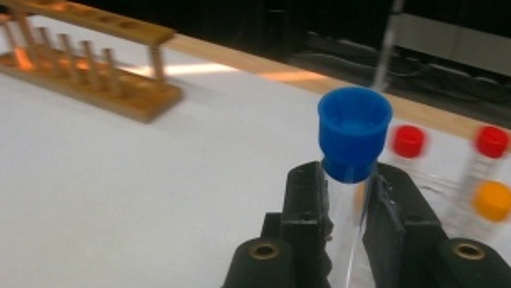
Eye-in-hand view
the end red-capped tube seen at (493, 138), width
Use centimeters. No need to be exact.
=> 2
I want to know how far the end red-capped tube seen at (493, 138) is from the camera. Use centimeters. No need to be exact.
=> 21
